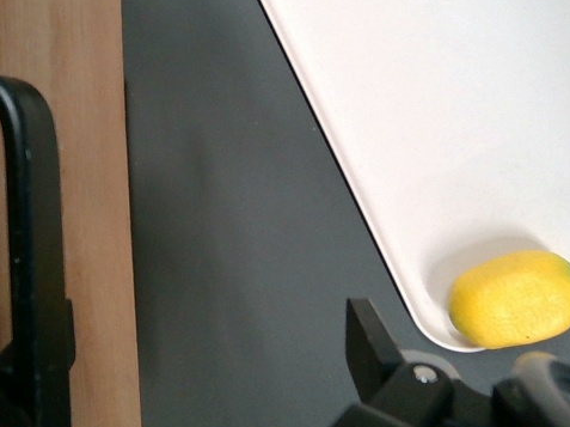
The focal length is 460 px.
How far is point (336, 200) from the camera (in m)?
0.360
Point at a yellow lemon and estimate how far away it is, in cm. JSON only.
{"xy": [520, 298], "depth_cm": 28.4}
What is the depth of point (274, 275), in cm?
37.5
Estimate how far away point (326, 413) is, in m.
0.363
